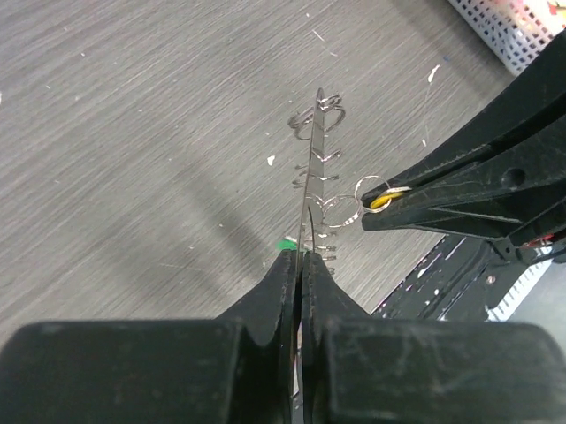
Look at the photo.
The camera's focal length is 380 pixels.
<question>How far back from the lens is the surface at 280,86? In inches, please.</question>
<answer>It's roughly 16 inches from the lens.</answer>
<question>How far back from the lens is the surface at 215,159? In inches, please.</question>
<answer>It's roughly 15 inches from the lens.</answer>
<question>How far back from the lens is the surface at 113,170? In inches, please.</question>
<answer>It's roughly 14 inches from the lens.</answer>
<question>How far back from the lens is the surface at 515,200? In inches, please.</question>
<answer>It's roughly 7 inches from the lens.</answer>
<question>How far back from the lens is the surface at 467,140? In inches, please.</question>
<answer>It's roughly 7 inches from the lens.</answer>
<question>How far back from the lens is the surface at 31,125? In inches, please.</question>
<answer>It's roughly 13 inches from the lens.</answer>
